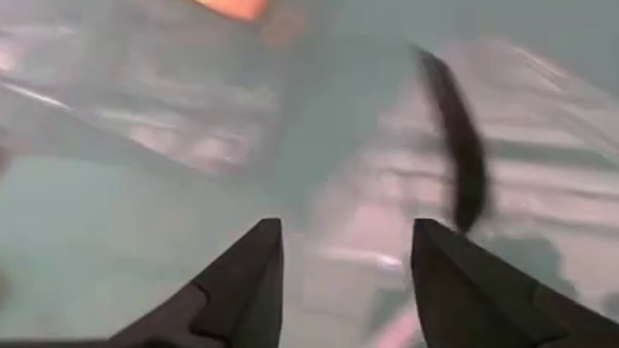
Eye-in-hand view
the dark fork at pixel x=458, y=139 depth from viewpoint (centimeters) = 19
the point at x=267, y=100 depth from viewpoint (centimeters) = 23
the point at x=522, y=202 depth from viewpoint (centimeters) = 18
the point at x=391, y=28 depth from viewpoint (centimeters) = 21
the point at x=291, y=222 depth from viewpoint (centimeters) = 21
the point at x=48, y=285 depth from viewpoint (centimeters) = 26
